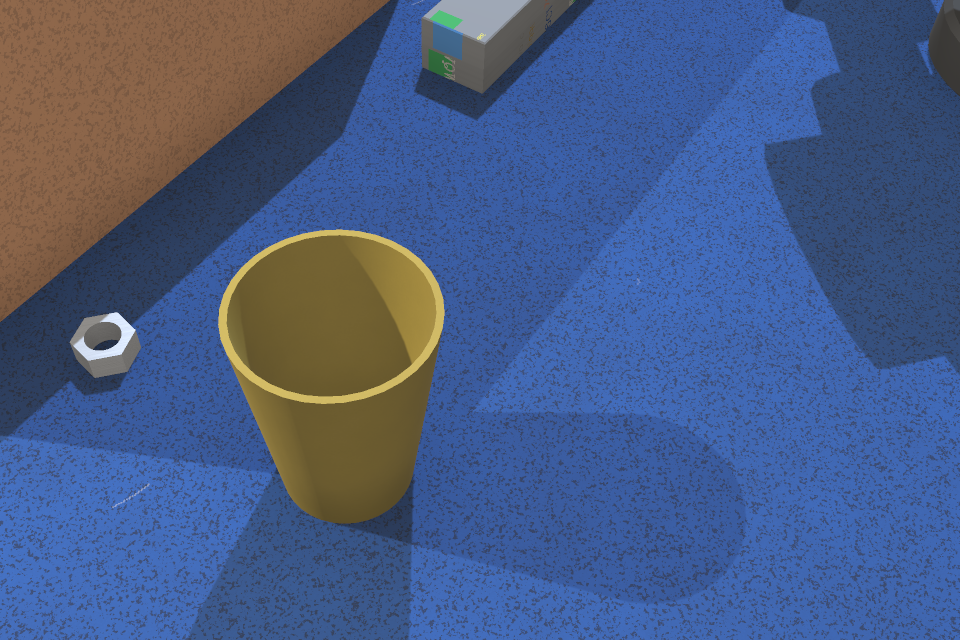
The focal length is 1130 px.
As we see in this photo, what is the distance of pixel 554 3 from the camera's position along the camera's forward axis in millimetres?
689

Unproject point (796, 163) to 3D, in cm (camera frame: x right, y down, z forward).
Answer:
(17.7, -8.7, 63.0)

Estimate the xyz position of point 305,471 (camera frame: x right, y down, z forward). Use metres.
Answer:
(-0.068, 0.059, 0.439)

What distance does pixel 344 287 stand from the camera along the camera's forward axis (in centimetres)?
45.7

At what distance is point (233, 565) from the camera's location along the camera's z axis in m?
0.465

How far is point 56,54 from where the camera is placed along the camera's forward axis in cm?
49.3

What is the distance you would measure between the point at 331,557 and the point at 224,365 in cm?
11.4

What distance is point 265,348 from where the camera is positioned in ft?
1.484

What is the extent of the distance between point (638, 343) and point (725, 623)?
14.5 cm

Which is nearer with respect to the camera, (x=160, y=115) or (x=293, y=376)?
(x=293, y=376)

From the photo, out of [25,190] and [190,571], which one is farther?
[25,190]

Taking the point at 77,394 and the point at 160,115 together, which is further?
the point at 160,115

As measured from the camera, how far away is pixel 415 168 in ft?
2.022

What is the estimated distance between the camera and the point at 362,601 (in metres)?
0.457

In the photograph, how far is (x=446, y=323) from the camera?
1.801 ft

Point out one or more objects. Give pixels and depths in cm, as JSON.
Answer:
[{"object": "nut", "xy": [100, 333], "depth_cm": 53.0}]

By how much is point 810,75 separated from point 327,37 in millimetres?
291

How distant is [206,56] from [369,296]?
0.202 metres
